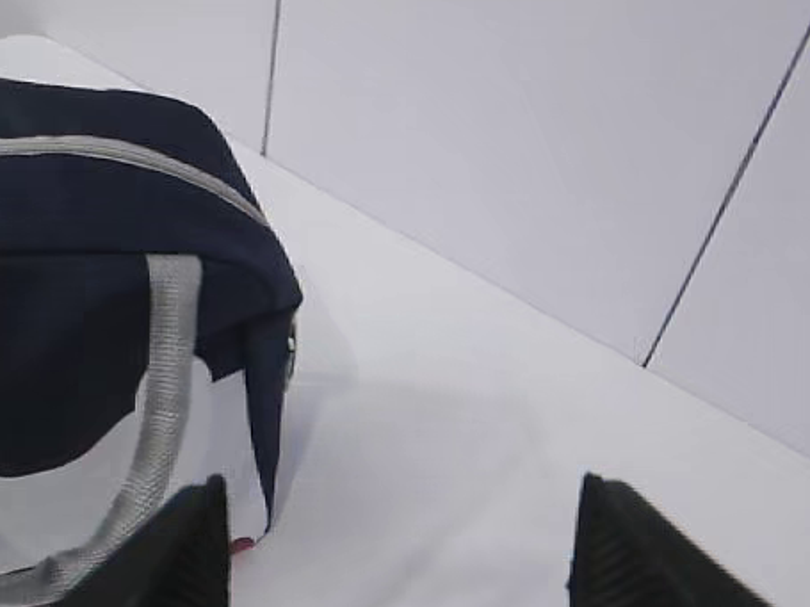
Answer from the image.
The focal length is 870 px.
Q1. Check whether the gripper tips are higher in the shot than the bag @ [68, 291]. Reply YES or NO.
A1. NO

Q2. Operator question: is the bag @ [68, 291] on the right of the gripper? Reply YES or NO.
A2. NO

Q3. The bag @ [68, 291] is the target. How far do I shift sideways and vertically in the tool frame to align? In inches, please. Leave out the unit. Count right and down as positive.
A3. [-4.5, 1.4]

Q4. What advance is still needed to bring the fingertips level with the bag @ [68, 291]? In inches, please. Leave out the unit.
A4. 7.9

